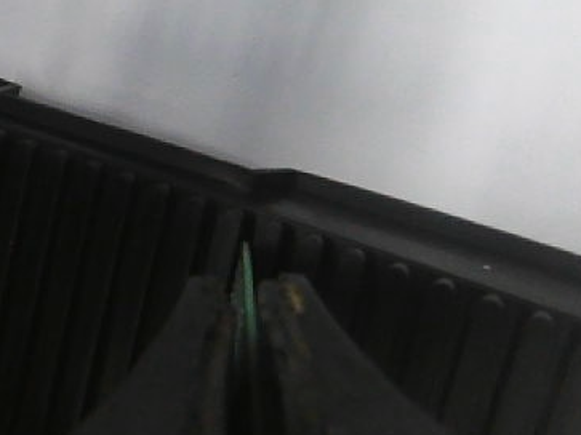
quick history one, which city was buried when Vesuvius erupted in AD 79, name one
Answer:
Pompeii was buried by the eruption, as was Herculaneum.
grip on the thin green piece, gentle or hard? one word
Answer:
Gentle
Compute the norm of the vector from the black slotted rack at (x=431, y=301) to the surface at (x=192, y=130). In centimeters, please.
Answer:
About 8 centimeters apart.
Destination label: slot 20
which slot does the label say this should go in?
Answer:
The label says slot 20.
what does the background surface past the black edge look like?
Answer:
It's a plain pale grey surface with soft, blurry shading.
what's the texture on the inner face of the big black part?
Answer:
Parallel raised ribs
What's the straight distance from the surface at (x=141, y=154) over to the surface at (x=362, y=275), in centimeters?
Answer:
Roughly 7 centimeters in a straight line.
